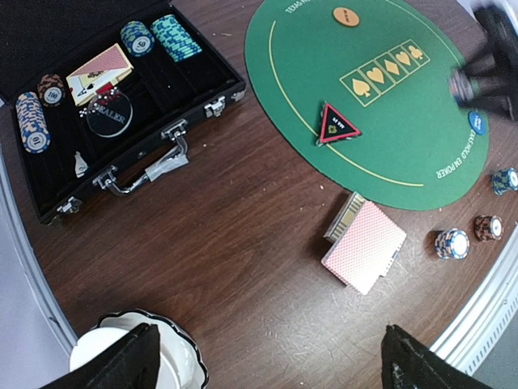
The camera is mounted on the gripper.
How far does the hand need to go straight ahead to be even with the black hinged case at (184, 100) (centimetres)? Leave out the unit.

27.0

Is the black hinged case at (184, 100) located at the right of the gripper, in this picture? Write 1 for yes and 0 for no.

0

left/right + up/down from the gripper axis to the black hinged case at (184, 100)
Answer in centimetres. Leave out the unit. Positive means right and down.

(-10.5, -7.3)

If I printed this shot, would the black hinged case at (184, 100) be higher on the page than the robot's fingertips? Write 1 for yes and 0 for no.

1

